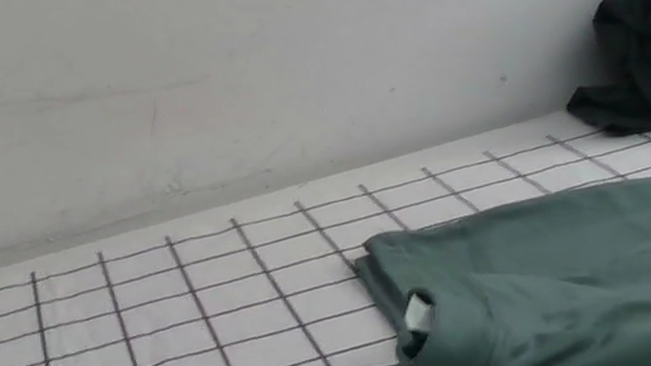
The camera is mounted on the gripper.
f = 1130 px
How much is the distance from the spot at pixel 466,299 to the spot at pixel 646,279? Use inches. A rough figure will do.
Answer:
5 inches
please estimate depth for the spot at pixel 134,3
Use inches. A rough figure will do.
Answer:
30 inches
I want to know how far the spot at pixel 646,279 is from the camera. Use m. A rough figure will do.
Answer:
0.56 meters
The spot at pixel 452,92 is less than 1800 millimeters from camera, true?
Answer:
Yes
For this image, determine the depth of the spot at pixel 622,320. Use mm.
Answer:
479 millimeters
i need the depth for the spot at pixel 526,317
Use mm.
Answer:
484 millimeters
